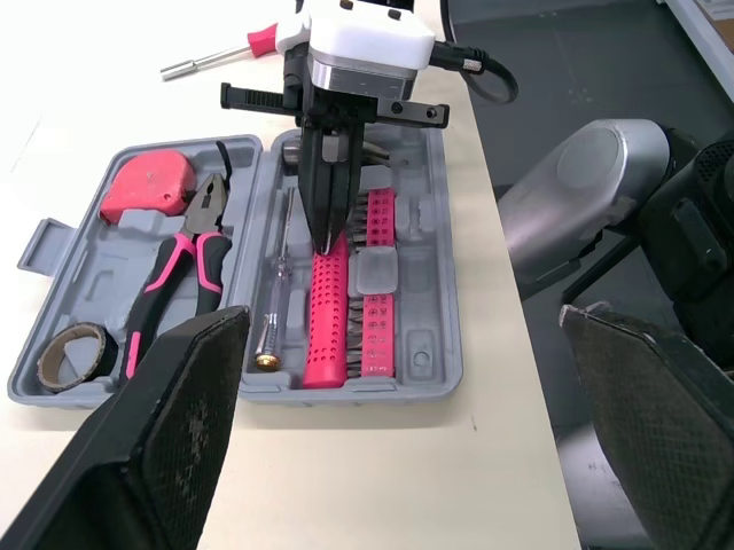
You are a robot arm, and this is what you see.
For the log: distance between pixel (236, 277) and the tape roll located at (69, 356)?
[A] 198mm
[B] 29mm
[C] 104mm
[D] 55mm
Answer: [C]
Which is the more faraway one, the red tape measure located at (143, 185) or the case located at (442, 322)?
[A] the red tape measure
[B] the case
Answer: [A]
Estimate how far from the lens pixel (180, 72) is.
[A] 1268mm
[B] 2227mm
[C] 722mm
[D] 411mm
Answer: [D]
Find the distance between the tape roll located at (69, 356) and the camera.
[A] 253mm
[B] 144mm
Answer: [A]
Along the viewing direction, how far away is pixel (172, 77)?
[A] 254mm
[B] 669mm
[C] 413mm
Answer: [C]
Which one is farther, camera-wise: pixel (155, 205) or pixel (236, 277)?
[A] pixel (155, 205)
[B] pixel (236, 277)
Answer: [A]
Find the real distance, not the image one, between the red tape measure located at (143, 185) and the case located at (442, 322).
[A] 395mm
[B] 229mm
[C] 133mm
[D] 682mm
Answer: [B]
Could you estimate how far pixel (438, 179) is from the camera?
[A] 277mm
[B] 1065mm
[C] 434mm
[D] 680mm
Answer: [A]
